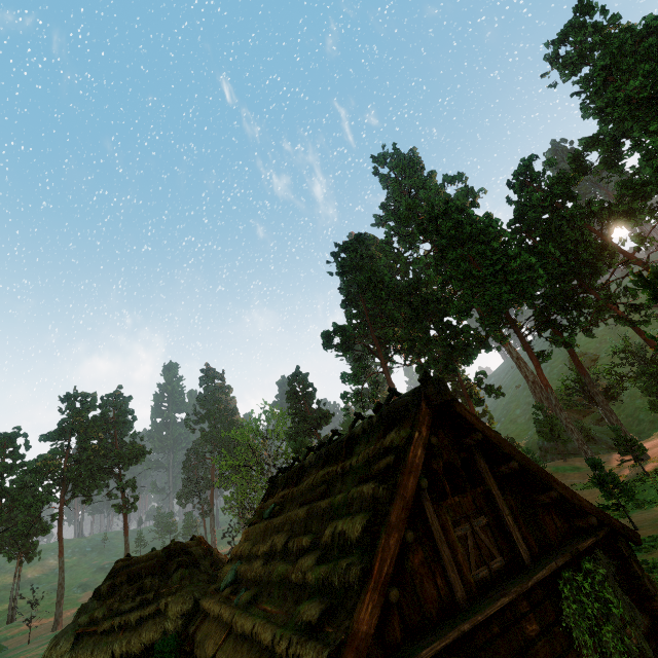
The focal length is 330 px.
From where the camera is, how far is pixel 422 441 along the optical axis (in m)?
6.89

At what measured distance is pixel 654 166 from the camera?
27.0m

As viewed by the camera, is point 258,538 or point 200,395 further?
point 200,395

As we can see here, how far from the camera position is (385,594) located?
5016 millimetres

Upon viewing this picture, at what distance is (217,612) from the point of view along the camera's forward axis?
1018 cm

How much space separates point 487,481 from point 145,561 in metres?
16.6

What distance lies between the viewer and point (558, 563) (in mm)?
6766

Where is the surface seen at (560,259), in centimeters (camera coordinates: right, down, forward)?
(2172, -650, 3083)

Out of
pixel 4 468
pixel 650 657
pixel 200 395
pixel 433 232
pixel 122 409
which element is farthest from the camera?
pixel 200 395

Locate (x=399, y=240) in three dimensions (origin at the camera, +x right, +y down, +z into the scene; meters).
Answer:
(11.42, -14.42, 53.34)

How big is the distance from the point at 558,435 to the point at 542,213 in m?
24.2

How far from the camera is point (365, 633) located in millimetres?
4637

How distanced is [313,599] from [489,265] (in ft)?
101

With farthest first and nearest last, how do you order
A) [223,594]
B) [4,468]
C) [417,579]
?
[4,468] → [223,594] → [417,579]

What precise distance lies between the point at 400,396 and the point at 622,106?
129 ft

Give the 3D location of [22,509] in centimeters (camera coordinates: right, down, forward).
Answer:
(-4574, 2689, 4903)

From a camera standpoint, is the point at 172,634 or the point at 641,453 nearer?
the point at 172,634

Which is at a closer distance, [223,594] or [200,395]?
[223,594]

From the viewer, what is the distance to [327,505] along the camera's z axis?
8.07m

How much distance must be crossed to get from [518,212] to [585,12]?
2799cm

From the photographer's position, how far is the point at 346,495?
7500 mm

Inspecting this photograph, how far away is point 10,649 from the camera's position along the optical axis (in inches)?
1673

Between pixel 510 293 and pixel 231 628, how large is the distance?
3044 centimetres
